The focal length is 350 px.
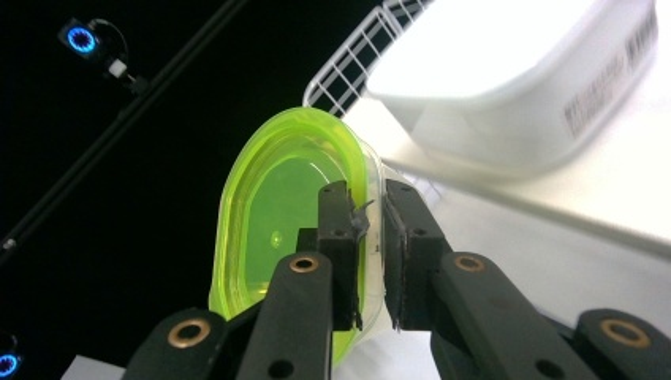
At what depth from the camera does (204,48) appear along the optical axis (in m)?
1.04

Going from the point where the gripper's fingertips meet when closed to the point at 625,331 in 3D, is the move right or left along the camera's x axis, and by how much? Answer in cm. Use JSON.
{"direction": "right", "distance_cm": 3.8}

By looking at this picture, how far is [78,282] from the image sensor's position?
1091mm

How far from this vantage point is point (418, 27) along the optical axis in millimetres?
228

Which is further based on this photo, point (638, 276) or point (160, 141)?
point (160, 141)

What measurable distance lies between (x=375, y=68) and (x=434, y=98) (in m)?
0.08

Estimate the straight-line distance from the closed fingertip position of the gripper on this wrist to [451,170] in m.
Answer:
0.12

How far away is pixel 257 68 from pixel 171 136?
1.144ft

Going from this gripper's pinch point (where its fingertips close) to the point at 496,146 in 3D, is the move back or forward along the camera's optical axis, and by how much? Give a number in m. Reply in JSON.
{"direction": "forward", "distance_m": 0.057}

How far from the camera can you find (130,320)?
3.950 ft

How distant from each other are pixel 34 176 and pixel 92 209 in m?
0.17

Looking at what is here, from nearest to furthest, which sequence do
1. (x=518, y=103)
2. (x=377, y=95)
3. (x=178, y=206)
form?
(x=518, y=103) < (x=377, y=95) < (x=178, y=206)

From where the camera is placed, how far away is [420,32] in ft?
0.73

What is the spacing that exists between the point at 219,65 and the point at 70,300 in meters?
0.89

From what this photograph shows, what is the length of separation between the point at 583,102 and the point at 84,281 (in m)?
1.36

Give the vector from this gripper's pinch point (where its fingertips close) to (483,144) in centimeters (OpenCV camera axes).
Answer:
(6.7, -2.9, 6.3)

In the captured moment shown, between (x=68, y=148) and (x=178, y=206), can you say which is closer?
(x=68, y=148)

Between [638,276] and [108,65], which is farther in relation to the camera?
[108,65]

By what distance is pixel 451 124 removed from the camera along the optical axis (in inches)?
7.00

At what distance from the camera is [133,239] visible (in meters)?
1.13

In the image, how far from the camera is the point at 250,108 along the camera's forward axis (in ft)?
3.79

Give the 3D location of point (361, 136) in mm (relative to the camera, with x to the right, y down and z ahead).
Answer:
(25, -50, 327)

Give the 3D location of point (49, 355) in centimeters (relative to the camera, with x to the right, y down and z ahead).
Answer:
(-93.3, 54.3, 112.0)

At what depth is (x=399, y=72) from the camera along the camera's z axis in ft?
0.67

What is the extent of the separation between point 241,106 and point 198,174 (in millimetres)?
269

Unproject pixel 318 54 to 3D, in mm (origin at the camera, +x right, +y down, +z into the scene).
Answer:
(-55, -467, 1190)

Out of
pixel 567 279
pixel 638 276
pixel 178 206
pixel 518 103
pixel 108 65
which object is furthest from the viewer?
pixel 178 206
